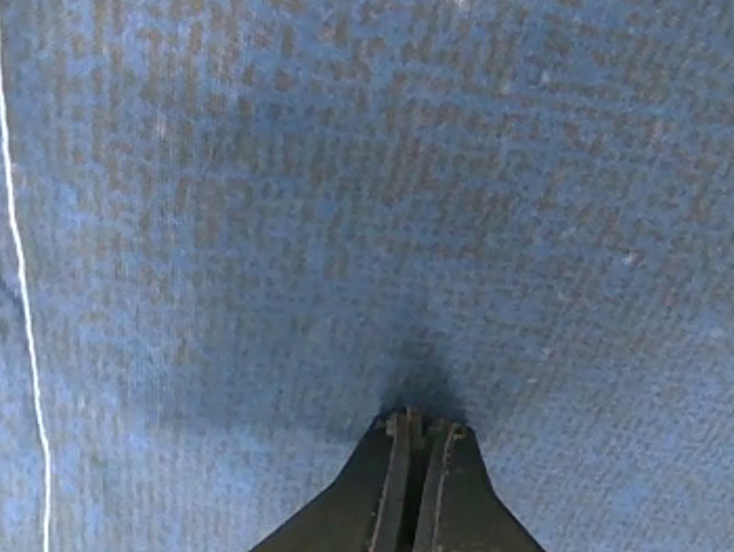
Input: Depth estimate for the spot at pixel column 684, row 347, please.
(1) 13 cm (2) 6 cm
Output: 1
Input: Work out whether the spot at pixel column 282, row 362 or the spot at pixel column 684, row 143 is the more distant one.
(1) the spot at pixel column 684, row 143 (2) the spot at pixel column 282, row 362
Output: 2
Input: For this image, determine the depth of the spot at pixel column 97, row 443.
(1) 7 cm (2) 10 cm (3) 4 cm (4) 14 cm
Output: 4
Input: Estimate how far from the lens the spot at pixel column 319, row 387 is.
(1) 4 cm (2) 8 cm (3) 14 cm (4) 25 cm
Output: 3
